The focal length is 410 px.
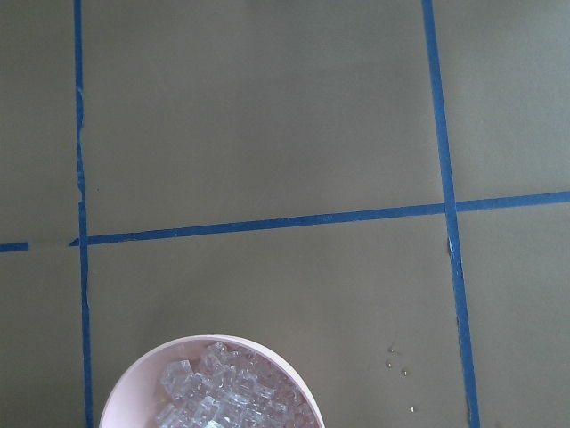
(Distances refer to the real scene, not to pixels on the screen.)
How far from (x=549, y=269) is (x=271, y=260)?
269mm

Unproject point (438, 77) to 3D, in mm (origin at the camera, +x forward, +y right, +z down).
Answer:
(418, 155, -138)

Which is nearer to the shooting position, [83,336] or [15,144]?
[83,336]

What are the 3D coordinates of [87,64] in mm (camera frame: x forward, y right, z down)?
(491, -237, -177)

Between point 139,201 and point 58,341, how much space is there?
18.7 centimetres

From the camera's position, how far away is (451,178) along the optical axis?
409mm

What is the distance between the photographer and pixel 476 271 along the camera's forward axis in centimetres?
39.9

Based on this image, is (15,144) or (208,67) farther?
(15,144)

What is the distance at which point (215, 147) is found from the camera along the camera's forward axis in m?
0.46

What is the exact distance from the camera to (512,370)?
388 mm

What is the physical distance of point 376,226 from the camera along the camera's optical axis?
0.42 meters

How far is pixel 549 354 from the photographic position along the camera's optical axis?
38.3cm

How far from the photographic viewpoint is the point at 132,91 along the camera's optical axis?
1.569ft

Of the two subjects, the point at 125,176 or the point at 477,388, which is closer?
the point at 477,388

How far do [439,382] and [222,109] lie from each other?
359 millimetres

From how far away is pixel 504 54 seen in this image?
0.41 meters

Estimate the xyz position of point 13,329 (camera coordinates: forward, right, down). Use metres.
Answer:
(0.484, -0.321, 0.138)

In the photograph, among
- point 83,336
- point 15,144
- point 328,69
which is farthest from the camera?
point 15,144

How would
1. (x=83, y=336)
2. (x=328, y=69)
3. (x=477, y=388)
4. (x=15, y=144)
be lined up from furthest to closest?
1. (x=15, y=144)
2. (x=83, y=336)
3. (x=328, y=69)
4. (x=477, y=388)

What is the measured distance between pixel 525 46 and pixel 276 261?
329mm

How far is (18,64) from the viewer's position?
20.02 inches

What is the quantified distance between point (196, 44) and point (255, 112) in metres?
0.11

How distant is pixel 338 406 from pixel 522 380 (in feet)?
0.57
